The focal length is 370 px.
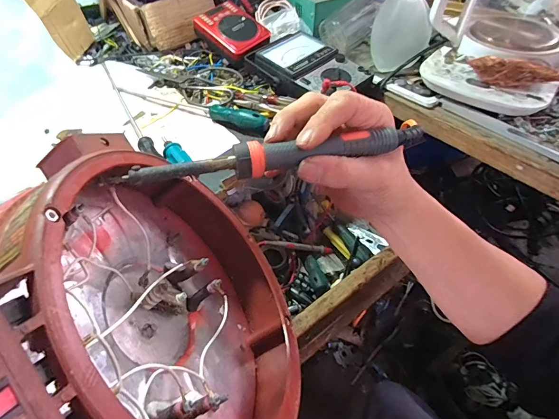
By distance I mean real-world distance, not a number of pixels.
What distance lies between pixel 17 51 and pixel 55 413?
61.0 cm

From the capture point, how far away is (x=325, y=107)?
0.257 metres

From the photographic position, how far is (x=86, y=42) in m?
0.650

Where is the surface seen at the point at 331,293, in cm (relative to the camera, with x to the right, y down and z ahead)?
(6.1, 9.9, 47.4)

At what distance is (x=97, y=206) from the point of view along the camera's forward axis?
0.260 meters

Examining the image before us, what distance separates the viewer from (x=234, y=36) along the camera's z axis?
0.600 meters

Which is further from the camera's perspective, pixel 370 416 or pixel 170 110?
pixel 370 416

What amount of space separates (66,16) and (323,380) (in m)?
1.081

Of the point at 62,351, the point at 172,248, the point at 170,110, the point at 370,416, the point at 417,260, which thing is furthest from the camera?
the point at 370,416

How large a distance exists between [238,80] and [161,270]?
1.405 ft

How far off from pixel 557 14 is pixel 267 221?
1.863ft

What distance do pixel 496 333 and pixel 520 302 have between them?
0.138 feet

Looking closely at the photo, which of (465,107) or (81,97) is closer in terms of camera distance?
(465,107)

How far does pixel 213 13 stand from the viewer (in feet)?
2.016

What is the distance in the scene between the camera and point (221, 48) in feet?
1.973

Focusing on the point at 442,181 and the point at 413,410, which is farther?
the point at 442,181

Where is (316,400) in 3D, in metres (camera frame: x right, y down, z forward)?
(0.092, 0.508, 1.085)

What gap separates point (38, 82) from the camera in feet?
1.877

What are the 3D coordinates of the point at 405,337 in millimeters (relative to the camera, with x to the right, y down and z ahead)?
(311, 313, 1013)

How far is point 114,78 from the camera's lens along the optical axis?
0.610 metres

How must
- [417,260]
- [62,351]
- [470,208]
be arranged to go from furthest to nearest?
[470,208], [417,260], [62,351]

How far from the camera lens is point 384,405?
2.308 ft

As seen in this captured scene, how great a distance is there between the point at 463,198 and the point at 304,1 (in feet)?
1.810
